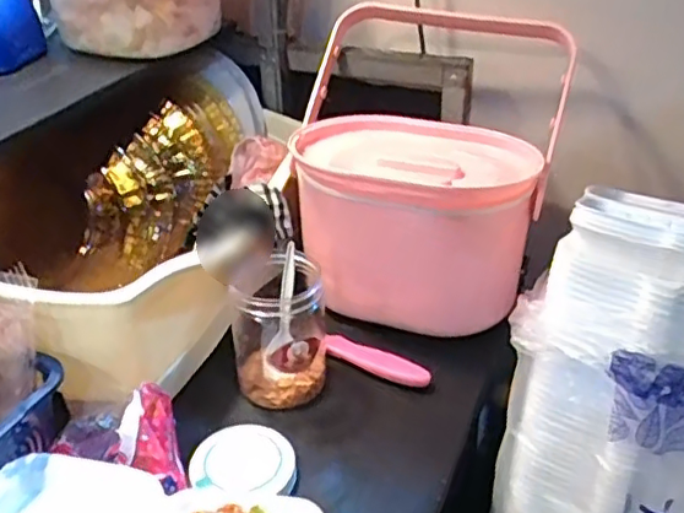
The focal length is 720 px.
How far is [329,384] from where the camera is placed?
73.6cm

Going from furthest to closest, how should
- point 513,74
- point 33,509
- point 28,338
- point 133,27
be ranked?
1. point 513,74
2. point 133,27
3. point 28,338
4. point 33,509

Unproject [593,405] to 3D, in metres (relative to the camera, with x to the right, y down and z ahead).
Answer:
(0.205, 0.121, 0.590)

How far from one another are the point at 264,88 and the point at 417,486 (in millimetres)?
536

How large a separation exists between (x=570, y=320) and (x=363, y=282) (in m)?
0.250

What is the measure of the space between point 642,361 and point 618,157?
36.8cm

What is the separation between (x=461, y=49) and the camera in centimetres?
86.9

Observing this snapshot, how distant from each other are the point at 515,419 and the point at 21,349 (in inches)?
16.70

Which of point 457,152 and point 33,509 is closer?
point 33,509

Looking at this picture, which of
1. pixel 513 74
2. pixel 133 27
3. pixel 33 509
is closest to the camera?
pixel 33 509

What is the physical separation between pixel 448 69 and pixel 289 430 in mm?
435

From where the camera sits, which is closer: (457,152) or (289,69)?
(457,152)

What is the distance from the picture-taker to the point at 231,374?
0.721 m

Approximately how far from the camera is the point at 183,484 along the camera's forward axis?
586 millimetres

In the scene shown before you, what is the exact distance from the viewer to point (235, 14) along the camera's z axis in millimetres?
894

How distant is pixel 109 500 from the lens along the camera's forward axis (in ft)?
1.858

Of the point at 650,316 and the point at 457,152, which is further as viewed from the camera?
the point at 457,152

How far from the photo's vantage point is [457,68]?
2.670ft

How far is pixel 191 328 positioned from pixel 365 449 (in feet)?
0.676

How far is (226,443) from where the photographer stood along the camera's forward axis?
0.638 metres

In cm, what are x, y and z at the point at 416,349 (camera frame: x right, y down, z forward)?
(8.2, 10.2, 79.9)

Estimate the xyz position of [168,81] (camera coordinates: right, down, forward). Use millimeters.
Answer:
(-195, -197, 815)

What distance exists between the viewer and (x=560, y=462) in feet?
2.023
